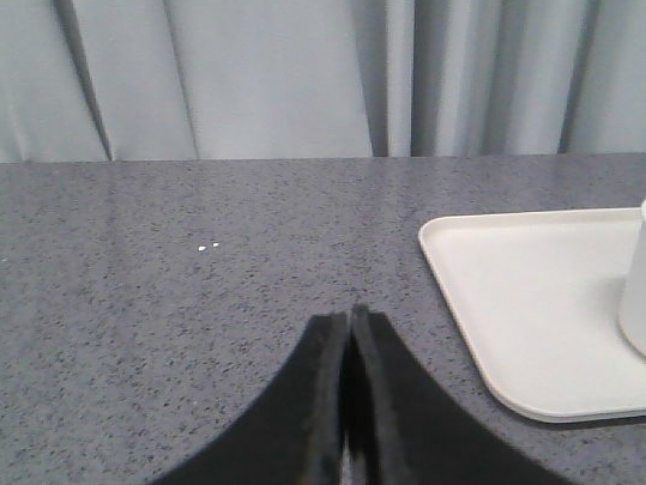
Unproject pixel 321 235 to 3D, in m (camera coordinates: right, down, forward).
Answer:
(-0.001, -0.006, 0.486)

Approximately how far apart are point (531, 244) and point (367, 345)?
0.410 metres

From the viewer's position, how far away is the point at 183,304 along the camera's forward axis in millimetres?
408

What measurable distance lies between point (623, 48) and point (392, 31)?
0.778 ft

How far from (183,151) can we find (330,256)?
229 mm

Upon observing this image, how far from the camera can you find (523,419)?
32.4 cm

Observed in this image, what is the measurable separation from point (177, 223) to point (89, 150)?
6.39 inches

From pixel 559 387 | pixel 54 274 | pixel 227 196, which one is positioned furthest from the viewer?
pixel 227 196

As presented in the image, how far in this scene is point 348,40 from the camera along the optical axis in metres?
0.550

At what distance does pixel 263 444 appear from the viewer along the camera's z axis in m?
0.068

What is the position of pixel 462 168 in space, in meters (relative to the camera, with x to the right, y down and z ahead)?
(0.144, -0.077, 0.602)

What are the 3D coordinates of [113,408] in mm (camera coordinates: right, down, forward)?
(-113, 90, 331)

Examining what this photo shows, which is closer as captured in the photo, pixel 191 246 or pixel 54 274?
pixel 54 274

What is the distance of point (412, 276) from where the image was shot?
0.437 metres

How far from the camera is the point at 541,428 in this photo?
1.050 feet

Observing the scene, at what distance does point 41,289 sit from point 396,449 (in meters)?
0.409

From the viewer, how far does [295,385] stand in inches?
3.31

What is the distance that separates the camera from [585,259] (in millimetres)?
455

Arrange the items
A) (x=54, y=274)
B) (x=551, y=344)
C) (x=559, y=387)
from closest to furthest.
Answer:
(x=559, y=387) → (x=551, y=344) → (x=54, y=274)

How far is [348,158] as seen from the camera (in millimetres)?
616

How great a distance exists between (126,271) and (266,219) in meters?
0.122

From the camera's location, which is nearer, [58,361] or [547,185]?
[58,361]

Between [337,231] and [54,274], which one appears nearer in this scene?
[54,274]
